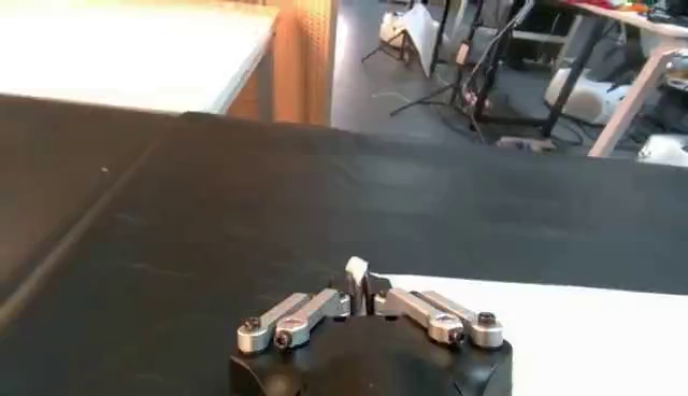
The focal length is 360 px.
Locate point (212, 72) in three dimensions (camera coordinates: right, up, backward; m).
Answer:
(-0.181, 0.176, -0.495)

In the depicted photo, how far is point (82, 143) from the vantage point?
1.081 ft

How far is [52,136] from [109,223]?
0.153m

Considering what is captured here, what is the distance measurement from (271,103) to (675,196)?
0.853 m

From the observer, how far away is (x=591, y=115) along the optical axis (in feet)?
8.261

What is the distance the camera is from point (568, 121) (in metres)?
2.522

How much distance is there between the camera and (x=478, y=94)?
2155 mm

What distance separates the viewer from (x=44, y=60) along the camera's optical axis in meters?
0.475

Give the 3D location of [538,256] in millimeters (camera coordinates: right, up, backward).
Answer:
(151, -45, -271)

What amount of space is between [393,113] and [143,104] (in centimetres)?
213.4

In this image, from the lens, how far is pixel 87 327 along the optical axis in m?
0.195

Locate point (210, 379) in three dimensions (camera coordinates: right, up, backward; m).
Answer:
(-0.067, -0.092, -0.181)

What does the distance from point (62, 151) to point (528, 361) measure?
1.317 ft

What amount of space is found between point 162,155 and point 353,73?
2.844 meters

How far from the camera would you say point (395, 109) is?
2.467 metres

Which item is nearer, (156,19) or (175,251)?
(175,251)

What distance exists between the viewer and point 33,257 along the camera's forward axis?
0.227 m

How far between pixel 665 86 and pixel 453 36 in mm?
1625

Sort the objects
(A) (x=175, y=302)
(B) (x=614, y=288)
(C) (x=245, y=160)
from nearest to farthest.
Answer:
(A) (x=175, y=302)
(B) (x=614, y=288)
(C) (x=245, y=160)

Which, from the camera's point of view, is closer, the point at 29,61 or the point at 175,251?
the point at 175,251

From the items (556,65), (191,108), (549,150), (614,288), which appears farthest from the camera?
(556,65)

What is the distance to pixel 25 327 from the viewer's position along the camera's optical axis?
192mm
